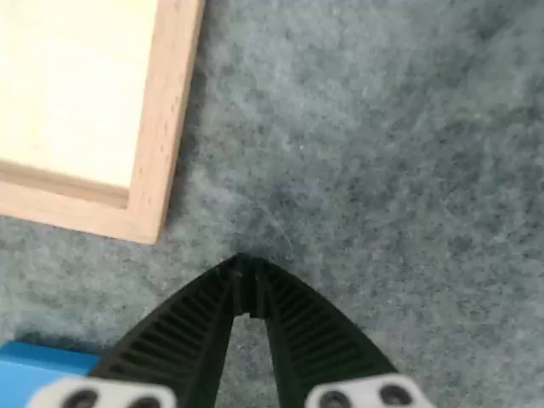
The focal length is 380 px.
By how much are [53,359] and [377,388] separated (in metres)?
0.100

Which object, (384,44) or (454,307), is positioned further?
(454,307)

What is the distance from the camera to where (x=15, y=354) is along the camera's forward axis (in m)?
0.116

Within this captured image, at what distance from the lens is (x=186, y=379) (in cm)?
7.9

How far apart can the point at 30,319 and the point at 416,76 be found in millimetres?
137

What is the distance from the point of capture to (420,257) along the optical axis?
119mm

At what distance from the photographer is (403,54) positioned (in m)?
0.101

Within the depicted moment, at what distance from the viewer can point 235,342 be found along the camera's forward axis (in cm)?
12.6

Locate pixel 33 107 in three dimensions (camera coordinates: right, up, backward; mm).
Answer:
(-65, 25, -101)

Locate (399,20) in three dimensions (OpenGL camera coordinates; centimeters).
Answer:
(3.0, 4.7, -9.8)

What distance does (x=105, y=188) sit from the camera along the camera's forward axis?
0.108 m

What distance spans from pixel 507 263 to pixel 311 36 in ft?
0.298

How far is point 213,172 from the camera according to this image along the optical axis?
10.9 centimetres

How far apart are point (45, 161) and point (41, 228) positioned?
0.82 inches

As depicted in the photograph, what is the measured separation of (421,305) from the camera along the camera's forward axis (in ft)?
0.408

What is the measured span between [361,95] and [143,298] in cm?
8.9

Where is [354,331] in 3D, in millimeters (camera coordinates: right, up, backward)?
(18, -30, -92)

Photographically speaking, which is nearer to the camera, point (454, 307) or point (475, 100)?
point (475, 100)

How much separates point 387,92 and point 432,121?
0.050 feet

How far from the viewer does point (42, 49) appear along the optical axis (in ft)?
0.317

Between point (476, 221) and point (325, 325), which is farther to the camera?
point (476, 221)
